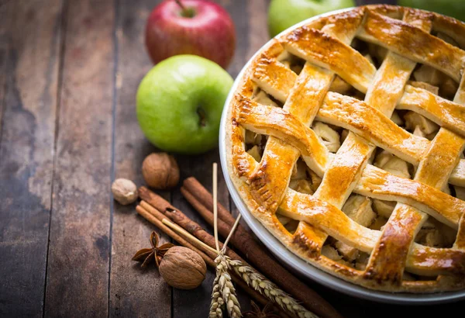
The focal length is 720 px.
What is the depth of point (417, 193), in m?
0.49
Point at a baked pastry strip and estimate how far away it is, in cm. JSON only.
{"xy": [302, 110], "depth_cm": 52.3}
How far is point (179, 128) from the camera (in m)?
0.59
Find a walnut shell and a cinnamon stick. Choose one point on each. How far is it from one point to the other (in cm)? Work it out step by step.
Walnut shell: at (183, 268), depth: about 53.1 cm
Cinnamon stick: at (183, 221), depth: about 57.2 cm
Gap in the image plane: about 3.2 cm
Depth gap = 57.2 - 53.1 = 4.1 cm
Distance = sqrt(gap in the image plane^2 + depth gap^2) = sqrt(3.2^2 + 4.1^2) = 5.2 cm
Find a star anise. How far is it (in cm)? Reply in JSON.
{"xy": [152, 251], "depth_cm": 55.7}
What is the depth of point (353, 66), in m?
0.54
